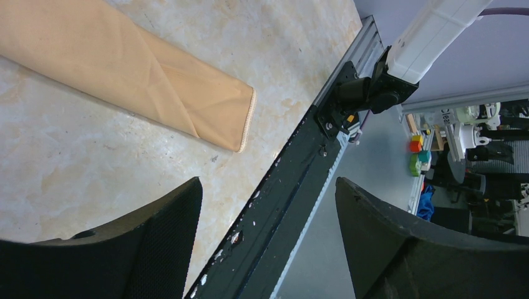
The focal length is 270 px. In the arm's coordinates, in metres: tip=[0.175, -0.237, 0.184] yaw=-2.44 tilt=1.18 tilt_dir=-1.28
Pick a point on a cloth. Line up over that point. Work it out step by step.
Cloth: at (70, 38)
Where the gripper would land: (148, 185)
Gap right in the image ≈ -0.080 m
Gap up in the image ≈ 0.113 m
Image right, in the arm's axes = (cos(yaw), sin(yaw)) = (cos(-2.44), sin(-2.44)) = (-0.764, -0.645)
Image up, in the arm's axes = (-sin(yaw), cos(yaw)) = (0.645, -0.764)
Move = gap right × image right + gap up × image up = -0.080 × (-0.764, -0.645) + 0.113 × (0.645, -0.764) = (0.134, -0.035) m
New position = tip + move = (0.175, -0.237) + (0.134, -0.035) = (0.309, -0.272) m
Distance to move = √(0.134² + (-0.035)²) = 0.138 m
Lined up already (within 0.02 m)? 0.138 ≥ 0.02, so no
